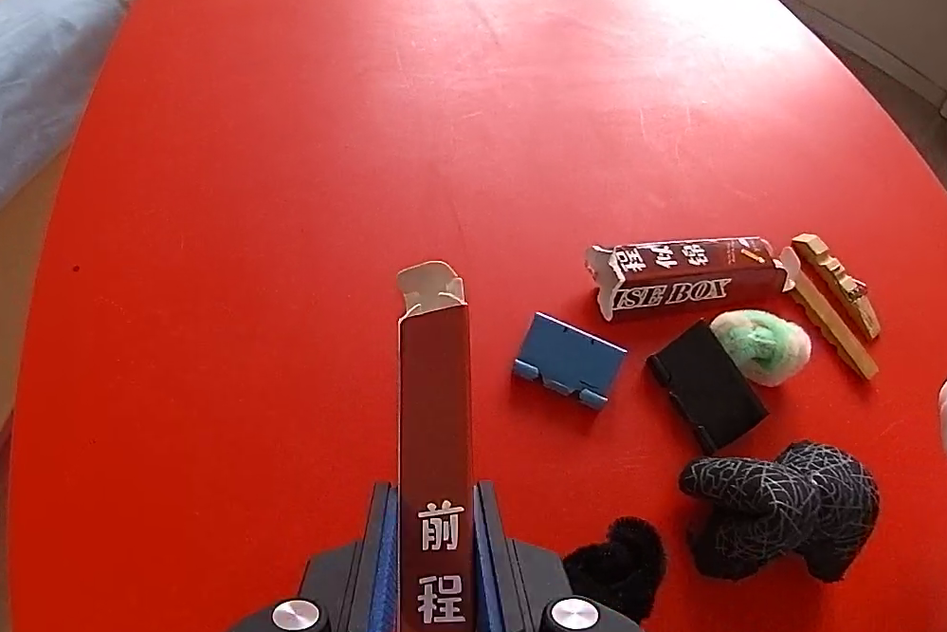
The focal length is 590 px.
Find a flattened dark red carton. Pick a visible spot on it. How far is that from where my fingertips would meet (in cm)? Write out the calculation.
Where the fingertips would meet: at (432, 513), depth ≈ 13.1 cm
Flattened dark red carton: at (434, 440), depth ≈ 11.6 cm
Ahead = object depth − fingertip depth = 11.6 − 13.1 = -1.5 cm
Right of the fingertips ≈ 0.0 cm
Down from the fingertips ≈ -1.9 cm
Total distance = √(ahead² + right² + down²) = √((-1.5)² + 0.0² + (-1.9)²) = 2.4 cm
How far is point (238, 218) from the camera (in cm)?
21.3
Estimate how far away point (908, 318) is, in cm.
21.5
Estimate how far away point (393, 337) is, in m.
0.19
